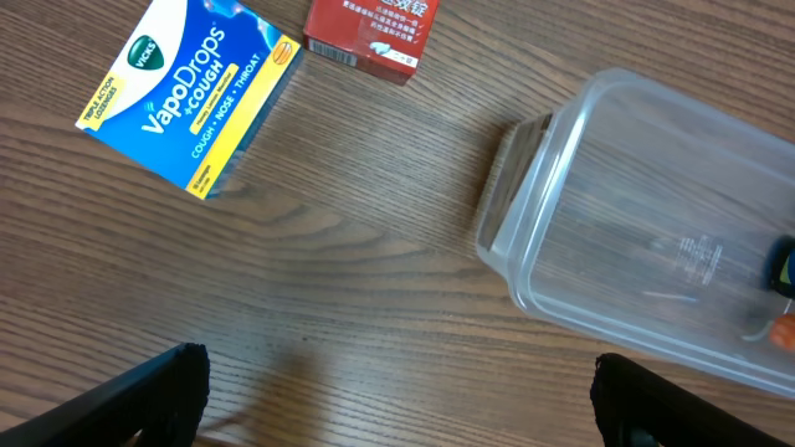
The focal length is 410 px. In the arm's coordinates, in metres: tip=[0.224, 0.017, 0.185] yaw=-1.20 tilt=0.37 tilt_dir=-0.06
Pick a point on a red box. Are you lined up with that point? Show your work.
Red box: at (368, 32)
Spot straight below the gripper: (352, 240)
Offset right in the image ≈ 0.007 m
Offset up in the image ≈ 0.132 m
Image right, in the arm's axes = (cos(yaw), sin(yaw)) = (cos(-1.20), sin(-1.20)) = (0.362, -0.932)
Image up, in the arm's axes = (-sin(yaw), cos(yaw)) = (0.932, 0.362)
Move = offset right × image right + offset up × image up = 0.007 × (0.362, -0.932) + 0.132 × (0.932, 0.362) = (0.126, 0.041) m
New position = tip + move = (0.224, 0.017) + (0.126, 0.041) = (0.350, 0.058) m
Distance to move = √(0.126² + 0.041²) = 0.133 m
Lined up (within 0.02 m)? 0.133 ≥ 0.02, so no
